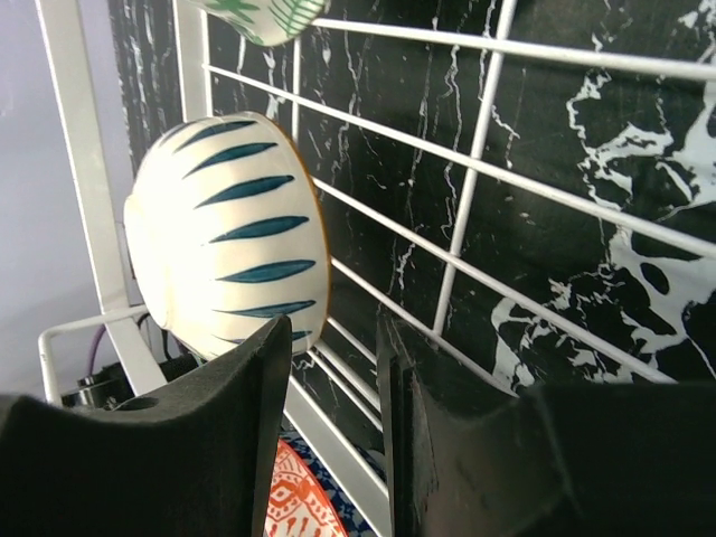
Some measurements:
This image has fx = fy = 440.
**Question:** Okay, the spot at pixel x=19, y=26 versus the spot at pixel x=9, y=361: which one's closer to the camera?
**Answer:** The spot at pixel x=19, y=26

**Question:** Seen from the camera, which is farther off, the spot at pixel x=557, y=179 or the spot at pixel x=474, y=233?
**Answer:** The spot at pixel x=474, y=233

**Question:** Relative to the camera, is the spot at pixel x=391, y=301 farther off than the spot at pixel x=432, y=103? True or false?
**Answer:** True

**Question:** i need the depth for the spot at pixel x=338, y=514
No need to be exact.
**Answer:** Around 7 inches

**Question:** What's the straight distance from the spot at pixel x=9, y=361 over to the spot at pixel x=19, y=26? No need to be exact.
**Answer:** Around 19 inches

